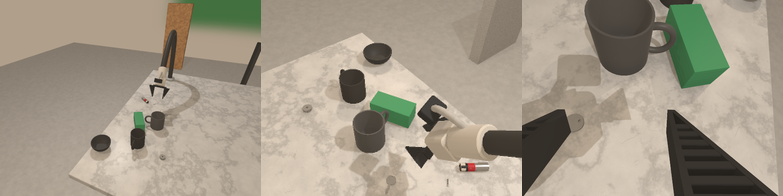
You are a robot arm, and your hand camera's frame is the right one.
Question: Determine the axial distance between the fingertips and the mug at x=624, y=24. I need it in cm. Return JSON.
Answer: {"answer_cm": 19}

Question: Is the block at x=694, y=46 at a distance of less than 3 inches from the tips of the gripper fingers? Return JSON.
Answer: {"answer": false}

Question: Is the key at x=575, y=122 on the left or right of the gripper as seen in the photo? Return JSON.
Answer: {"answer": "left"}

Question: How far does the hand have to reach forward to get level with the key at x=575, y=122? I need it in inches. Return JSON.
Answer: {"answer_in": 3}

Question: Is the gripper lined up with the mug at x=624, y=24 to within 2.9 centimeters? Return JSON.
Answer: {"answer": false}

